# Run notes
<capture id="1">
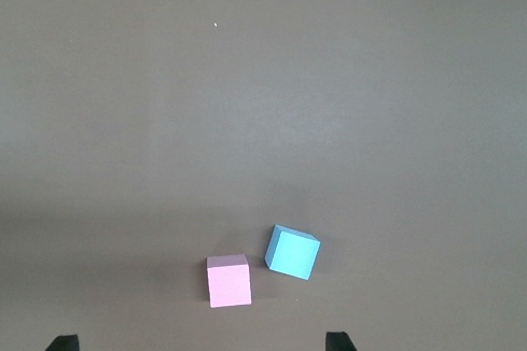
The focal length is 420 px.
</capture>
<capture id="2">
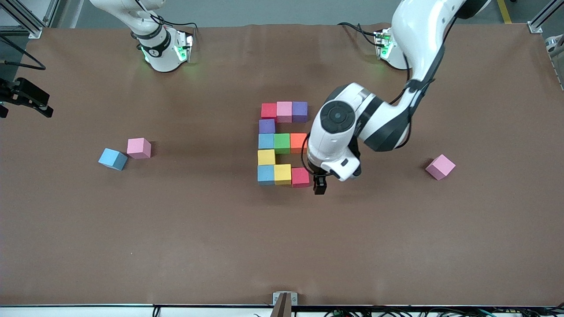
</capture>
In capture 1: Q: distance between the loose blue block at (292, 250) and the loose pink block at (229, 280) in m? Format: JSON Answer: {"result_m": 0.103}
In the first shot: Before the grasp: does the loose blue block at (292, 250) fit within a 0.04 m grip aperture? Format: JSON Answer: {"result": false}
